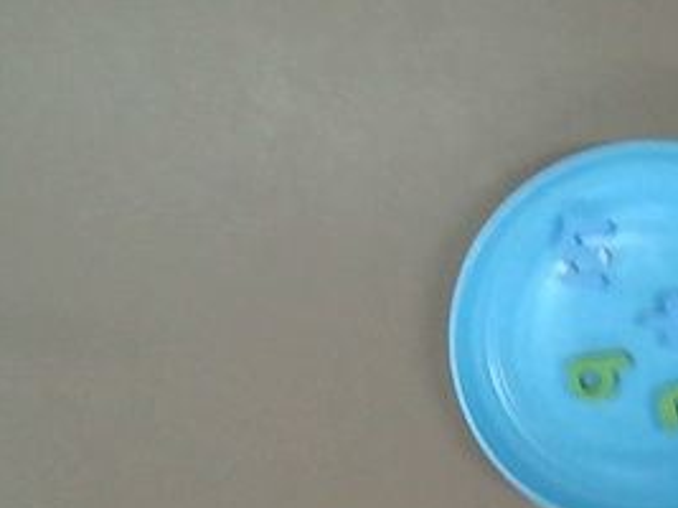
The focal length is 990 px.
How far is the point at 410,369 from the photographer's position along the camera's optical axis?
0.536 meters

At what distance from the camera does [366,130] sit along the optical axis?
0.533 meters

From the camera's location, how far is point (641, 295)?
0.495 meters

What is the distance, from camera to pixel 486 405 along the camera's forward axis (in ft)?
1.665

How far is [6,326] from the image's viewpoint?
597 millimetres

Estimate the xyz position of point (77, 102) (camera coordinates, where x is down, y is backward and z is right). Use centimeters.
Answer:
(-8.3, -57.5, -14.4)

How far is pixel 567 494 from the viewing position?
1.636 ft

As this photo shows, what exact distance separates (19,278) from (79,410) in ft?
0.275

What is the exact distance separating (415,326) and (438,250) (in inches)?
1.71

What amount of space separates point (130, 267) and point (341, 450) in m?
0.158

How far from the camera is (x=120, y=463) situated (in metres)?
0.584

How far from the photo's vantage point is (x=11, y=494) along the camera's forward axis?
23.81 inches

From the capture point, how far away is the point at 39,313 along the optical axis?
59.1 cm

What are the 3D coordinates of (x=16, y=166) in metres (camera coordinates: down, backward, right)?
(-0.048, -0.587, -0.181)

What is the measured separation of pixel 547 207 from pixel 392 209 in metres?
0.084

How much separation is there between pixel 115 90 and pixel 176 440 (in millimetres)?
200

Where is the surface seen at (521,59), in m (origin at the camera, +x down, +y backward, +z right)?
(-0.100, -0.509, 0.095)
